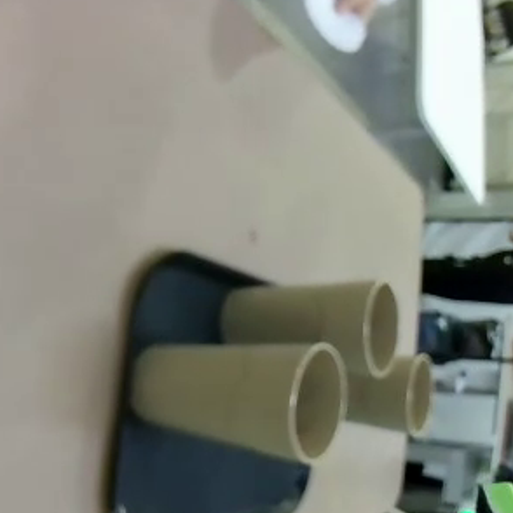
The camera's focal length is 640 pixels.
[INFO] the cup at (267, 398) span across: 7.3 centimeters
